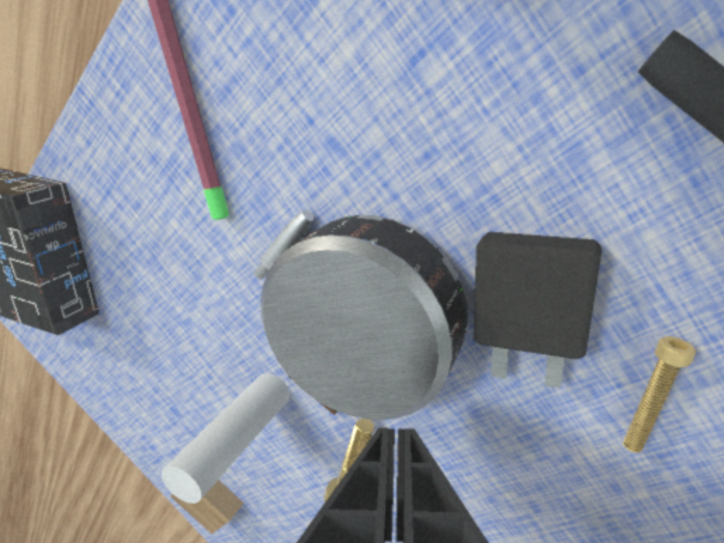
distance camera to the cylinder at x=225, y=439: 0.23 m
the bolt at x=353, y=450 to the cylinder at x=225, y=439 straight line: 0.06 m
camera range to the bolt at x=353, y=450: 0.25 m
distance camera to the plug at x=286, y=239: 0.22 m
